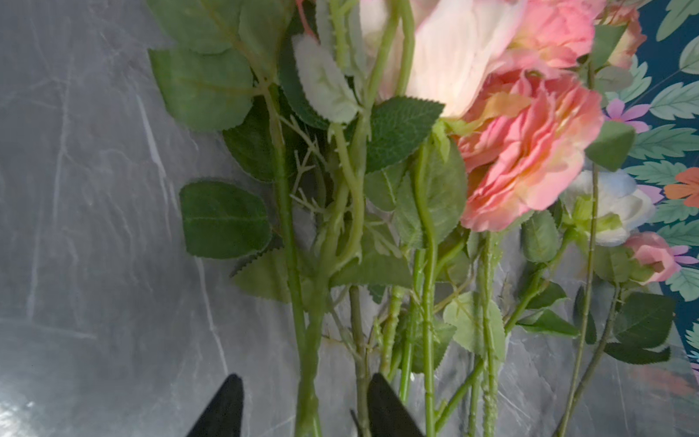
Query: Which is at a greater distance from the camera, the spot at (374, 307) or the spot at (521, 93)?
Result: The spot at (374, 307)
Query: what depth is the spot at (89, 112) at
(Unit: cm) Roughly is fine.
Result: 10 centimeters
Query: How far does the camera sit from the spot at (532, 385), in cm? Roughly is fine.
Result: 28 centimeters
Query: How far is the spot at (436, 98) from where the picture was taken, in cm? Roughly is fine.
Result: 12 centimeters
